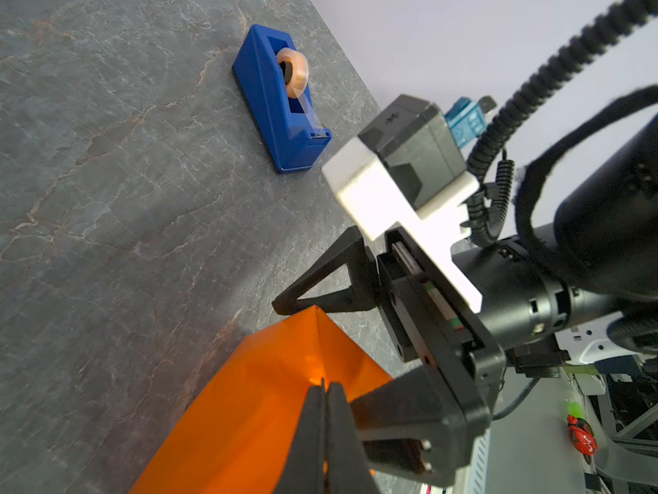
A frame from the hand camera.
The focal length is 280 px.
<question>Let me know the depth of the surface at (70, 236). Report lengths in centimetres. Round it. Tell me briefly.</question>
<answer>Close to 21 centimetres.</answer>
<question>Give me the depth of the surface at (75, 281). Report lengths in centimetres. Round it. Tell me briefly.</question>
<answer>Looks like 20 centimetres.</answer>
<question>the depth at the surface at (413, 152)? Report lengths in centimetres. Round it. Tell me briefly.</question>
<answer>Close to 10 centimetres.</answer>
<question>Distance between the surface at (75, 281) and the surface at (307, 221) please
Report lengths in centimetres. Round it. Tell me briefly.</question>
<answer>Close to 24 centimetres.</answer>
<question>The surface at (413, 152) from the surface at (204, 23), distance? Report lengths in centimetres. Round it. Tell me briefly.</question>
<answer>I get 40 centimetres.</answer>
